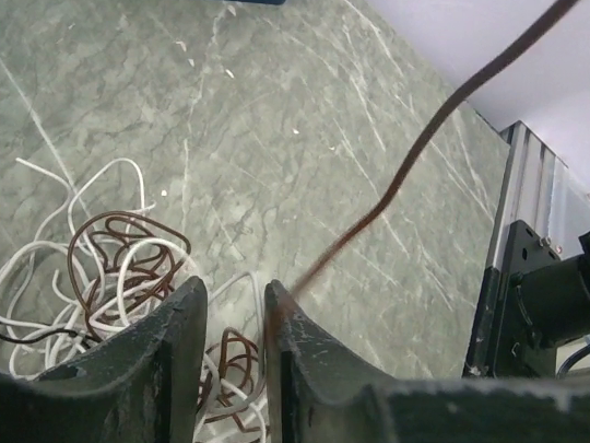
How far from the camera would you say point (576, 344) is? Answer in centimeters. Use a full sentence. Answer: The range from the camera to point (576, 344) is 42.3 centimeters.
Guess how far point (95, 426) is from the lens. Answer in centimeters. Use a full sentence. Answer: The range from the camera to point (95, 426) is 4.7 centimeters.
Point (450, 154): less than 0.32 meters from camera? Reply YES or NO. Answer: NO
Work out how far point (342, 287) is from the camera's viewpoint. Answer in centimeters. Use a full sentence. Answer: The camera is separated from point (342, 287) by 33.1 centimeters.
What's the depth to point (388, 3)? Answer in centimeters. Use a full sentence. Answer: The range from the camera to point (388, 3) is 60.0 centimeters.
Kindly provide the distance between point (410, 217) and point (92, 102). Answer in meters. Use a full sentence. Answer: The actual distance between point (410, 217) and point (92, 102) is close to 0.266 meters.
